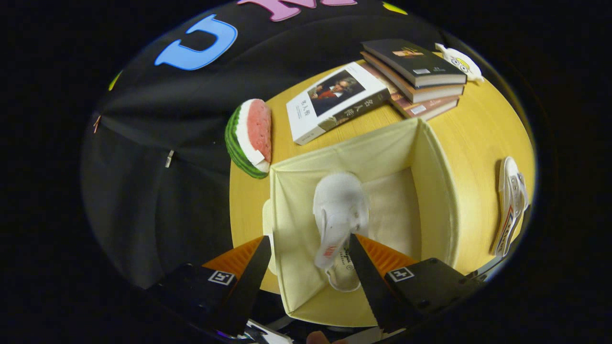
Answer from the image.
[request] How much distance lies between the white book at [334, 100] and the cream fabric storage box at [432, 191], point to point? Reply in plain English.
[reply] The white book at [334, 100] and the cream fabric storage box at [432, 191] sit about 288 mm from each other.
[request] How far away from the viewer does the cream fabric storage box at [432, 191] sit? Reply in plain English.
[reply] The camera sees the cream fabric storage box at [432, 191] at a depth of 141 mm.
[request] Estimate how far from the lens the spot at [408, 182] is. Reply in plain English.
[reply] The distance between the lens and the spot at [408, 182] is 229 mm.
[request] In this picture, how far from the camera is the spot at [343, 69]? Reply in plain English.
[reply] In this image, the depth of the spot at [343, 69] is roughly 310 mm.
